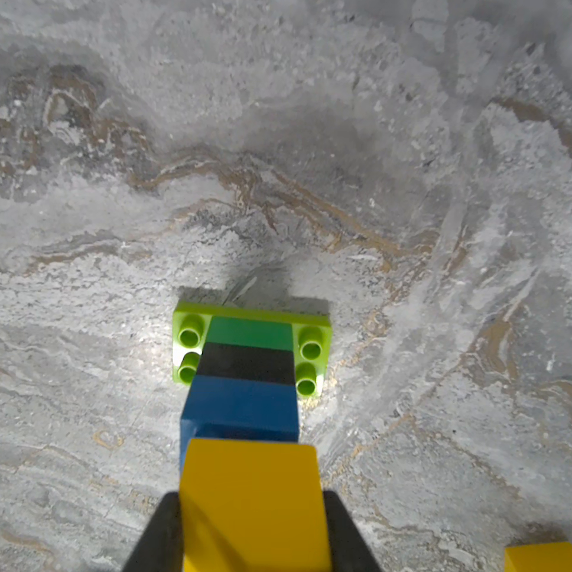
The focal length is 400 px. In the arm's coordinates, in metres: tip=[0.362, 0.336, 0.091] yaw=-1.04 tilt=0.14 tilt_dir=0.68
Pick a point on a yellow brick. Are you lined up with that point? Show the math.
Yellow brick: at (250, 470)
Spot straight below the gripper: (256, 516)
Error right in the picture ≈ -0.001 m
Error up in the picture ≈ 0.014 m
Picture right, in the arm's axes = (cos(yaw), sin(yaw)) = (cos(-1.04), sin(-1.04)) = (0.506, -0.862)
Picture up, in the arm's axes = (-sin(yaw), cos(yaw)) = (0.862, 0.506)
Move = error right * picture right + error up * picture up = -0.001 * (0.506, -0.862) + 0.014 * (0.862, 0.506) = (0.012, 0.008) m
Target = tip + move = (0.362, 0.336) + (0.012, 0.008) = (0.374, 0.344) m
Distance to move = sqrt(0.012^2 + 0.008^2) = 0.014 m
Lined up (within 0.02 m)? 0.014 < 0.02, so yes
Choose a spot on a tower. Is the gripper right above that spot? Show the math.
Tower: at (238, 403)
Spot straight below the gripper: (256, 516)
Error right in the picture ≈ -0.006 m
Error up in the picture ≈ 0.014 m
Picture right, in the arm's axes = (cos(yaw), sin(yaw)) = (cos(-1.04), sin(-1.04)) = (0.506, -0.862)
Picture up, in the arm's axes = (-sin(yaw), cos(yaw)) = (0.862, 0.506)
Move = error right * picture right + error up * picture up = -0.006 * (0.506, -0.862) + 0.014 * (0.862, 0.506) = (0.009, 0.012) m
Target = tip + move = (0.362, 0.336) + (0.009, 0.012) = (0.371, 0.348) m
Distance to move = sqrt(0.009^2 + 0.012^2) = 0.015 m
Lined up (within 0.02 m)? 0.015 < 0.02, so yes
